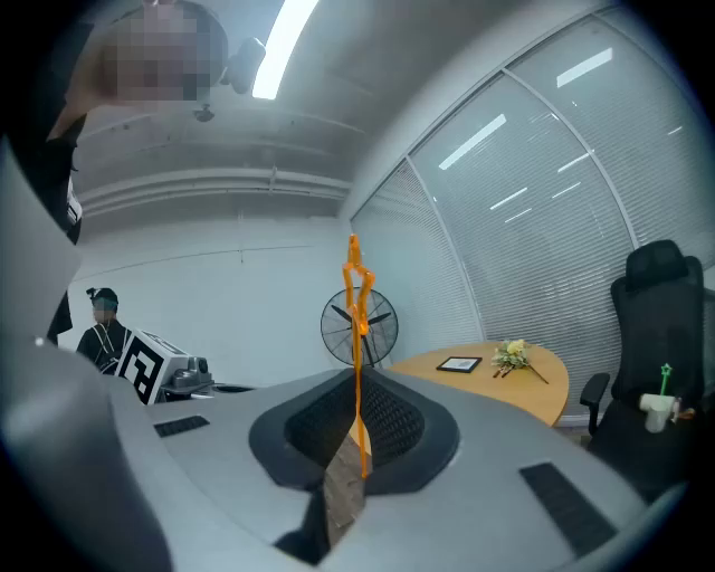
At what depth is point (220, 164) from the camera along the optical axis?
4.950 ft

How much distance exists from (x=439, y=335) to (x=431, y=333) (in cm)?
7.9

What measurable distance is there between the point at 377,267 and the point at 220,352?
182.6cm

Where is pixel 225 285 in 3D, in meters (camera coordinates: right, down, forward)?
(-1.365, 0.021, 1.474)

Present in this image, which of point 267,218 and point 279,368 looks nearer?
point 279,368

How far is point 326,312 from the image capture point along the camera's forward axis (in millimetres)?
1663

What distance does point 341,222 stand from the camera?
2342mm

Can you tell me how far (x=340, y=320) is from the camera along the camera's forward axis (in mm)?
1639

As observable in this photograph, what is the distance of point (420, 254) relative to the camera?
139.7 centimetres

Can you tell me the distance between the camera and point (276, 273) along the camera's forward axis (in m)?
1.773

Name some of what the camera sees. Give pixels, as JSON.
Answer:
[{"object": "stick", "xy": [355, 325]}]

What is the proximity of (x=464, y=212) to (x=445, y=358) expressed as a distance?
0.989 m

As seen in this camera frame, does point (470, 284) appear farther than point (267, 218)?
No

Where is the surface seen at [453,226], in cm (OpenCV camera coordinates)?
(70.0, -42.2, 111.7)

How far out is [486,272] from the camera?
0.963m

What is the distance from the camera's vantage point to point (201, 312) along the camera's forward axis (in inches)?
50.92

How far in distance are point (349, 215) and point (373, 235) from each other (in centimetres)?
57.8

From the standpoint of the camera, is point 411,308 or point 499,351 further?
point 411,308
